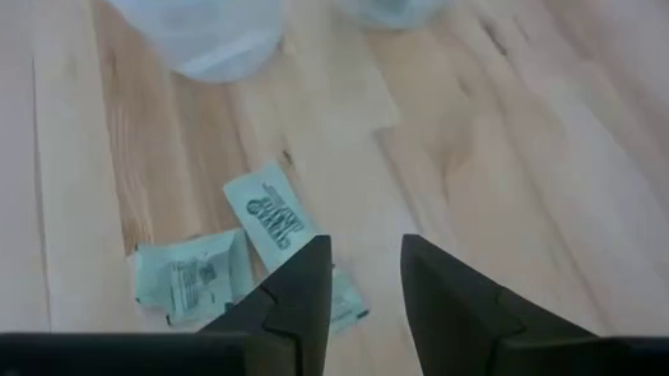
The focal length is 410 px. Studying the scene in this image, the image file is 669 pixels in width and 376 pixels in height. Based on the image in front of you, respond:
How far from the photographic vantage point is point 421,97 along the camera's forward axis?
26.0cm

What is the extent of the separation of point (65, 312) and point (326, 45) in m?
0.221

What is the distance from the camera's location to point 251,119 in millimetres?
258

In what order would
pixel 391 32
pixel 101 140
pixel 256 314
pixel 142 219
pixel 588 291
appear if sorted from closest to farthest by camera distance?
pixel 256 314, pixel 588 291, pixel 142 219, pixel 101 140, pixel 391 32

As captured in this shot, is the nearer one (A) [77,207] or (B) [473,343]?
(B) [473,343]

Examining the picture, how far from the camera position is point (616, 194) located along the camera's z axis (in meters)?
0.233

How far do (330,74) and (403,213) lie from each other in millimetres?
103

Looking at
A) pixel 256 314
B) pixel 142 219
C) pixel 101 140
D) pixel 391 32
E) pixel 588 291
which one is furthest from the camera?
pixel 391 32

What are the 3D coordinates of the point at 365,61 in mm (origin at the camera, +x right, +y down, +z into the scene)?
(20, -83, 271)

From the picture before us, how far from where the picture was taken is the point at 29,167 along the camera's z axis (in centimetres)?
25.1

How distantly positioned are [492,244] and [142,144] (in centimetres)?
21.4

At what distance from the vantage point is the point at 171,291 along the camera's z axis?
212 mm

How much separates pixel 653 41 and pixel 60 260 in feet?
1.276

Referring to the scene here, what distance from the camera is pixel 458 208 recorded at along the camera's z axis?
0.234 metres

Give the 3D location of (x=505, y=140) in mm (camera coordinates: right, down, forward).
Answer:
(101, -28, 247)

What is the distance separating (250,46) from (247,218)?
101 mm

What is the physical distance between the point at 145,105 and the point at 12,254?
115mm

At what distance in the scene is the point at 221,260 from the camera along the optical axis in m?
0.217

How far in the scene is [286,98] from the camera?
263mm

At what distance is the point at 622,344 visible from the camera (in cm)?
3.8

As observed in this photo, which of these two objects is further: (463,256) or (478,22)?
(478,22)

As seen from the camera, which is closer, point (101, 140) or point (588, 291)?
point (588, 291)

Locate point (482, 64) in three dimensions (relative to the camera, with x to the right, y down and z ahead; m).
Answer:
(0.095, -0.080, 0.267)
